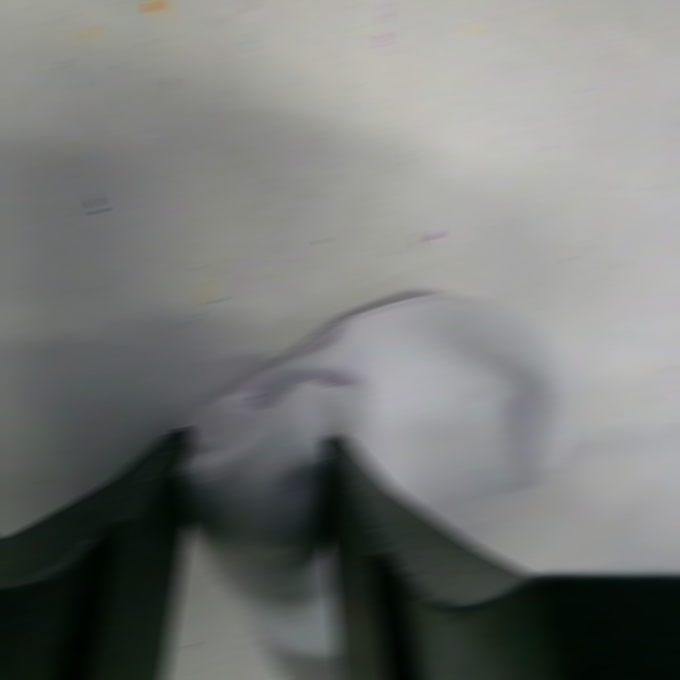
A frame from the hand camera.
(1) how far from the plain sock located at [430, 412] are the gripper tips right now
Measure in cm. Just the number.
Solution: 7.4
